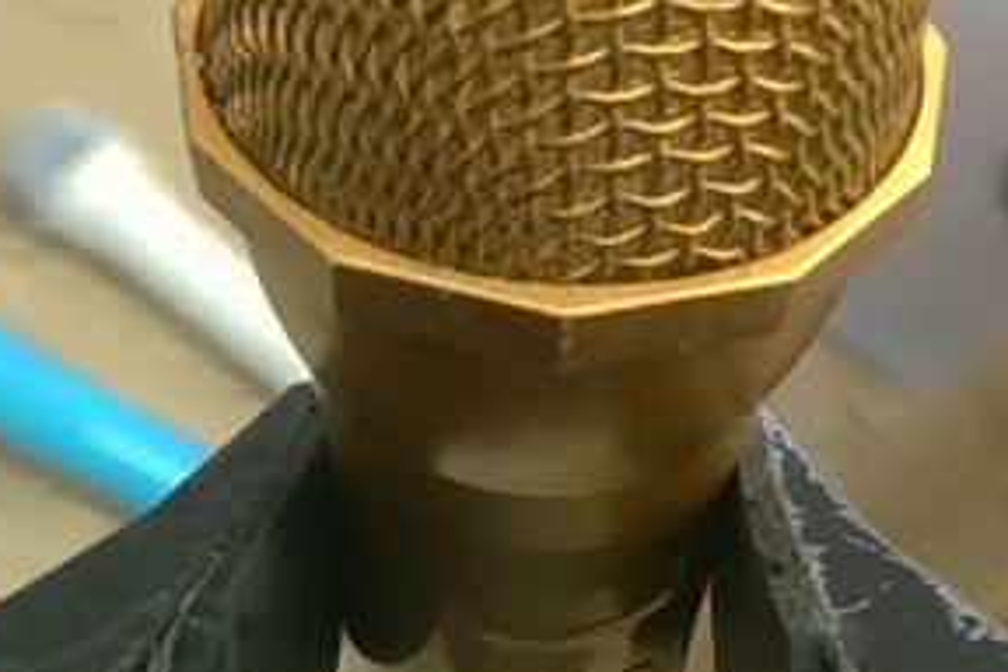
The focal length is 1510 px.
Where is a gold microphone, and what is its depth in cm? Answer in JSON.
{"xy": [568, 57], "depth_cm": 8.4}
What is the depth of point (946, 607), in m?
0.093
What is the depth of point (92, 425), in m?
0.538
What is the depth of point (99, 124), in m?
0.586
